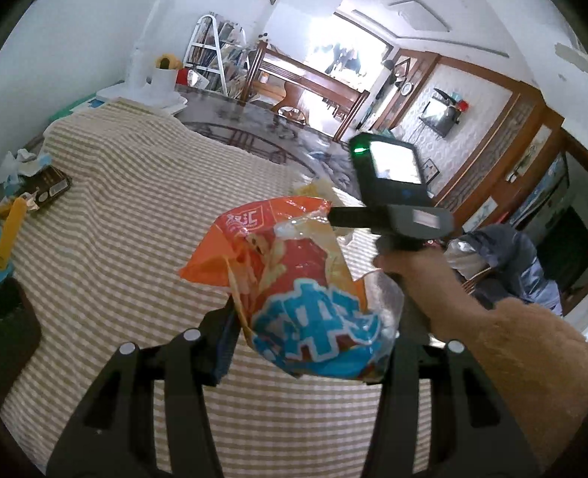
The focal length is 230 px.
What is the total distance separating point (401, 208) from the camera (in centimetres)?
17.5

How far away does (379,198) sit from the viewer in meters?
0.20

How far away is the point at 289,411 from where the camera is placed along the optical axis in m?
0.17

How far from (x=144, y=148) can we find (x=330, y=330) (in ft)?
1.15

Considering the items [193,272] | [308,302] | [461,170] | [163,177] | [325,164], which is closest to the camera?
[308,302]

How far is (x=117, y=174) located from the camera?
0.23 meters

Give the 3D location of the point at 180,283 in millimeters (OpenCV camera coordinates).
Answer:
(-110, 44, 202)

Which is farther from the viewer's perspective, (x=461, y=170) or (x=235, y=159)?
(x=461, y=170)

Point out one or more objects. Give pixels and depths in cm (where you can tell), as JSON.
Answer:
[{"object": "checked cloth", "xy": [118, 236], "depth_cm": 19.4}, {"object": "tan sleeve", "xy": [525, 356]}, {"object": "dark box", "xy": [51, 183]}]

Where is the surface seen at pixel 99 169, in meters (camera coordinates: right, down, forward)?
(-0.254, -0.089, 0.210)

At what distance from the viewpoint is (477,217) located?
1.86 meters

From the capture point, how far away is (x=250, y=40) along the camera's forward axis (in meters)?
2.11

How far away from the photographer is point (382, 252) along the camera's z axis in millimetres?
226

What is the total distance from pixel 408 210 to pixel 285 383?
0.620ft

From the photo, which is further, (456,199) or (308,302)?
(456,199)

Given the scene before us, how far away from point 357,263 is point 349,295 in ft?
0.87

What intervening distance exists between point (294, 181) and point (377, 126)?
4441mm

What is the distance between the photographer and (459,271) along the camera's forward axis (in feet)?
2.36
